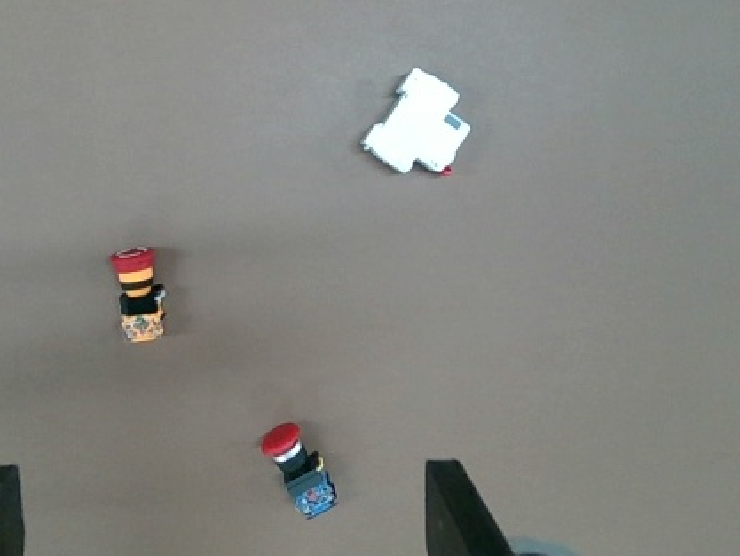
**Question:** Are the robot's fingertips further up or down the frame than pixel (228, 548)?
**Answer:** up

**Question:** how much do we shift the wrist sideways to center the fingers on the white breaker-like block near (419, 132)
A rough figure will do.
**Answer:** right by 0.14 meters

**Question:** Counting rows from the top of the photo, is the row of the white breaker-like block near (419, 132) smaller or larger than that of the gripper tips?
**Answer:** smaller

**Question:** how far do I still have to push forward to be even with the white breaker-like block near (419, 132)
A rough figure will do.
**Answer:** 0.40 meters

